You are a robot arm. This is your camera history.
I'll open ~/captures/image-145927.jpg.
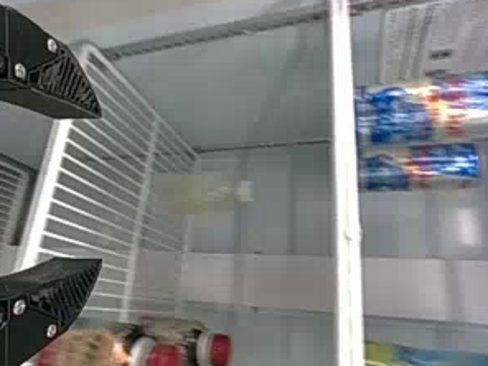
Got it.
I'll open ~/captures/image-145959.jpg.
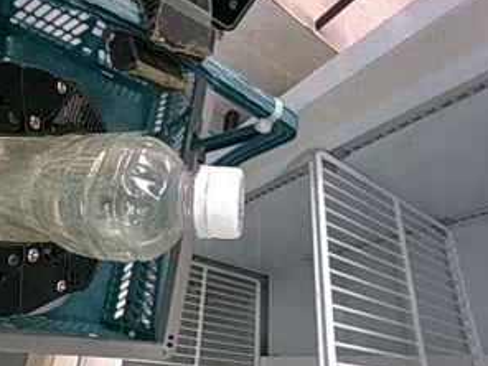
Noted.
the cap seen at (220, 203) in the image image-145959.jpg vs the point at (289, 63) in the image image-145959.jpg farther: point at (289, 63) in the image image-145959.jpg
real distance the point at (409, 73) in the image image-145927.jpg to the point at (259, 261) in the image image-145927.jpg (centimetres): 35.0
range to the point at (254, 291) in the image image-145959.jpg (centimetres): 86.8
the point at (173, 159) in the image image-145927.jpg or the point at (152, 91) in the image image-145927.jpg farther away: point at (173, 159) in the image image-145927.jpg
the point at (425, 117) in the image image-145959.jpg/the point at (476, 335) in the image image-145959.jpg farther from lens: point at (476, 335) in the image image-145959.jpg
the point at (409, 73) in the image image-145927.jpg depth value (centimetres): 44.2
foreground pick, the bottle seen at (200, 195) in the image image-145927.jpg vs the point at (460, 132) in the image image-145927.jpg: point at (460, 132) in the image image-145927.jpg
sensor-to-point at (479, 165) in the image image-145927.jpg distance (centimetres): 39.7
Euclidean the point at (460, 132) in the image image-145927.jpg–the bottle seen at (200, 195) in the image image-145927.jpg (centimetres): 30.7
